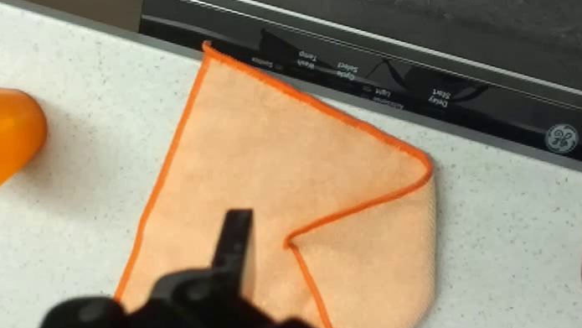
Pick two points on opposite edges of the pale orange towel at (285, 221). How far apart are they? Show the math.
True size: about 19.6 cm
Endpoints: (159, 174), (433, 277)
Size in pixels = sqrt((433 - 159)^2 + (277 - 174)^2) = 293 px
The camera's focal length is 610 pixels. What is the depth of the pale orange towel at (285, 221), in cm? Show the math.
Depth = focal length * true size / size in pixels = 610 * 19.6 / 293 = 40.8 cm
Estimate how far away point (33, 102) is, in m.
0.434
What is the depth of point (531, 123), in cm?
41.4
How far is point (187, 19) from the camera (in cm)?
46.9
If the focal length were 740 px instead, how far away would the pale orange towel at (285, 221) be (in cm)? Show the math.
Depth = focal length * true size / size in pixels = 740 * 19.6 / 293 = 49.5 cm
